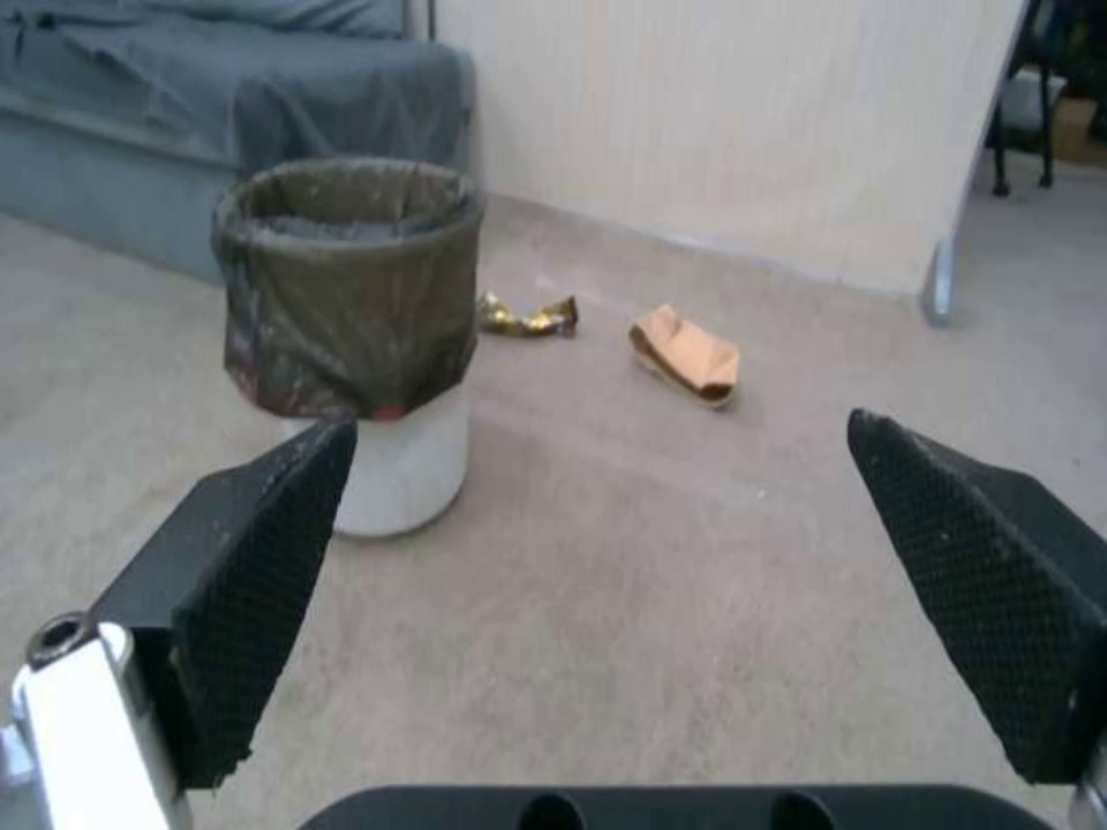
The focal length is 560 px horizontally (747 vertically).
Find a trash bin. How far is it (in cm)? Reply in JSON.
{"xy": [347, 255], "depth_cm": 41.1}
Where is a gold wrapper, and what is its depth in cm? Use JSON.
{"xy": [559, 318], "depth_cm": 101.5}
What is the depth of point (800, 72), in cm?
126.4
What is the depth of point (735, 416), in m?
0.823
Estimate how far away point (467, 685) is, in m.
0.451
